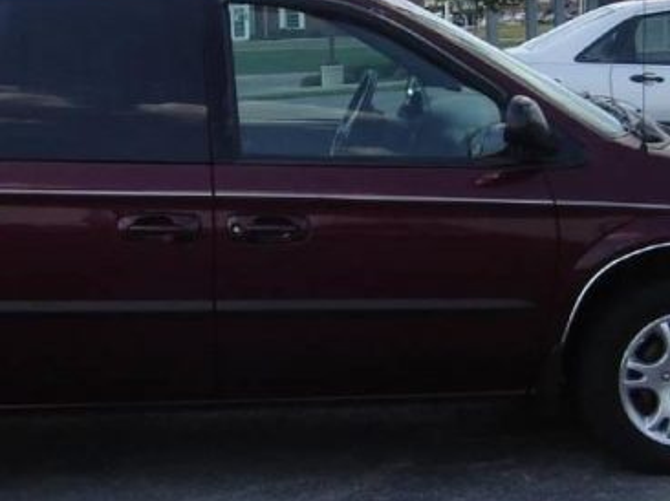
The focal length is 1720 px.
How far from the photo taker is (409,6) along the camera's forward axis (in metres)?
6.22

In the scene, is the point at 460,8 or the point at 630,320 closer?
the point at 630,320

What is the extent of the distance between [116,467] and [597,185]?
2.04m

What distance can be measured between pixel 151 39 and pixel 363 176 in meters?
0.86

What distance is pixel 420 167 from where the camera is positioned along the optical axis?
5.88m

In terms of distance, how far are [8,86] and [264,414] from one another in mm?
2057

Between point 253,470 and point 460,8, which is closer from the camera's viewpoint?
point 253,470

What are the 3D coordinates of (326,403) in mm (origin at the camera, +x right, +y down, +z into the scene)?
(-29, 533, 6000)

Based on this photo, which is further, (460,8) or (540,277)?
(460,8)

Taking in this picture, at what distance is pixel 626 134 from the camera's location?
20.3 feet

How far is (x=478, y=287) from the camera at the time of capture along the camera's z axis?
19.3 ft

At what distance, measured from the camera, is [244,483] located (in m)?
6.11

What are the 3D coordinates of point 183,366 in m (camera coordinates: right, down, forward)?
(-0.51, 0.39, 5.81)

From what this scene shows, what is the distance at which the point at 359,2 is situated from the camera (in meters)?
5.99

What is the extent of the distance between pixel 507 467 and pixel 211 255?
55.6 inches

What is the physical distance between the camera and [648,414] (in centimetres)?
607

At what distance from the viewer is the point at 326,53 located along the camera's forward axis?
5.98 metres

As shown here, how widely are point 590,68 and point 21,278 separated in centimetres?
772

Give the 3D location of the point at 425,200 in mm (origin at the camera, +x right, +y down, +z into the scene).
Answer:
(303, -169, 5819)

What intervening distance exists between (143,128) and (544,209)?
1384mm

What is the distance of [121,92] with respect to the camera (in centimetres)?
574
